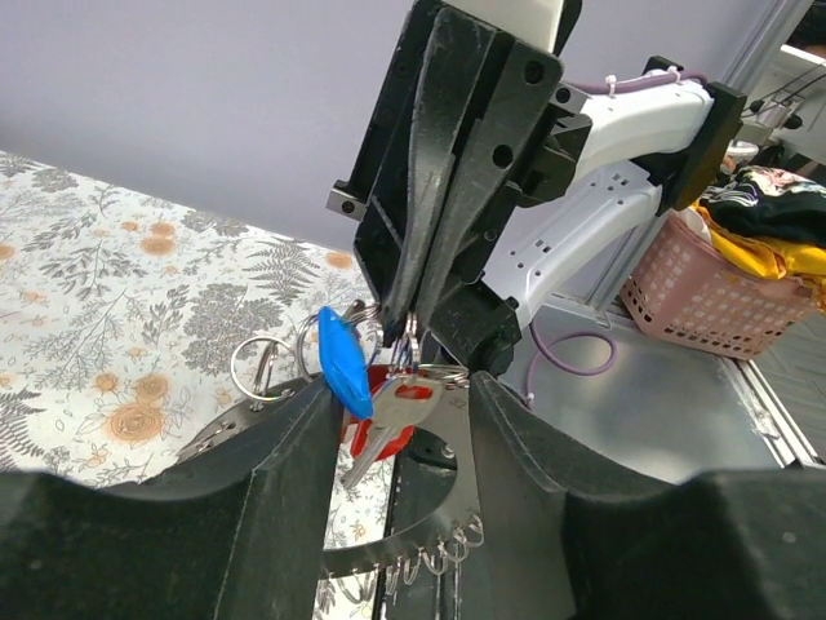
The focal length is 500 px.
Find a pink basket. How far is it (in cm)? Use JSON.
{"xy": [687, 296], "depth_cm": 74.9}
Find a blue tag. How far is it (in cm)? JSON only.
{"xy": [340, 351], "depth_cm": 13.8}
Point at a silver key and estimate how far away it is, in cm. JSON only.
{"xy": [396, 410], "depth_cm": 17.0}
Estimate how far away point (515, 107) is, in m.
0.183
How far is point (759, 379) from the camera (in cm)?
82.3
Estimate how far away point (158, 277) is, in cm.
59.5
